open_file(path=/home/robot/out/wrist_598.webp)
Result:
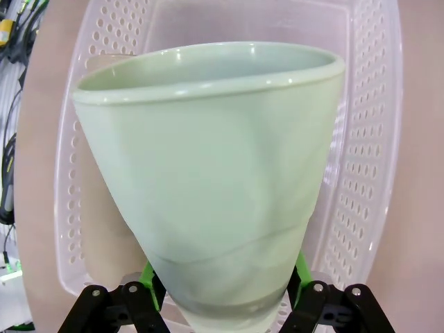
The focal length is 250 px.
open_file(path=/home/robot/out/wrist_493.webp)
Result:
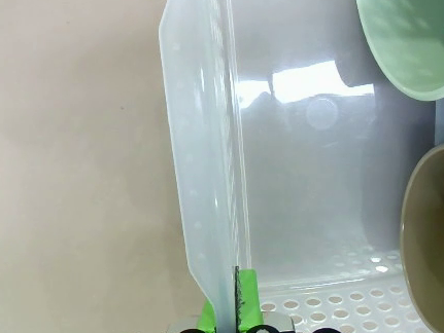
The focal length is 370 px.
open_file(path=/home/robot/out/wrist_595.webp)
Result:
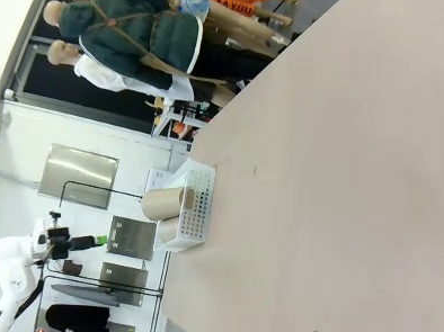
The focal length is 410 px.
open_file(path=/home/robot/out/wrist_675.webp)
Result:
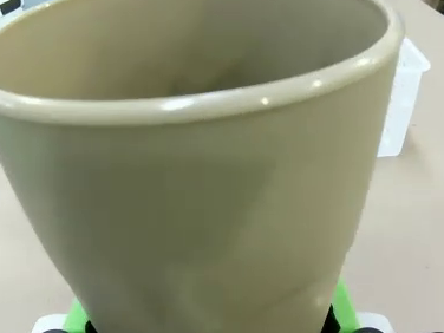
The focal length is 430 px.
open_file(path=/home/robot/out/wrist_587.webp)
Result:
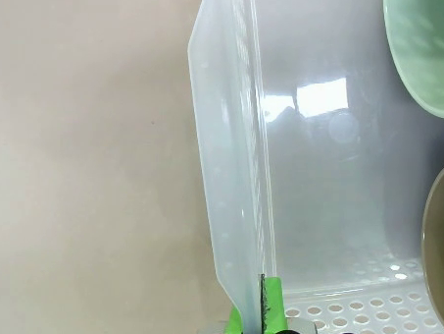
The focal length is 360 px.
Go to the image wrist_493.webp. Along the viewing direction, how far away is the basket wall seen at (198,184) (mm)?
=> about 98 millimeters
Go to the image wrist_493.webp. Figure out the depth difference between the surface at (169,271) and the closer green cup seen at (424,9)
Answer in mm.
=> about 58 millimeters
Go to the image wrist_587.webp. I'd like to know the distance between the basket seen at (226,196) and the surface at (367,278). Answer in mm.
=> about 135 millimeters
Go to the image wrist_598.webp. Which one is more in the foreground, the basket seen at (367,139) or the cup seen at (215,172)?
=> the cup
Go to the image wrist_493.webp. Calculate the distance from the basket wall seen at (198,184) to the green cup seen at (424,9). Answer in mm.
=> about 131 millimeters
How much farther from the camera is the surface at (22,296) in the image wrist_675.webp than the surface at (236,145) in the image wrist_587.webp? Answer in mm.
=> 128 millimeters
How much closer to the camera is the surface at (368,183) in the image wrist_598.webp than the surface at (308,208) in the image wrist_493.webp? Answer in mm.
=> 55 millimeters
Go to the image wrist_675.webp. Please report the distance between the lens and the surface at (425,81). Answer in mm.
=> about 382 millimeters
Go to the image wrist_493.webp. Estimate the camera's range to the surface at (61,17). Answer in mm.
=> about 165 millimeters
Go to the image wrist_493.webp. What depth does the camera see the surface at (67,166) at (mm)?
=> about 185 millimeters
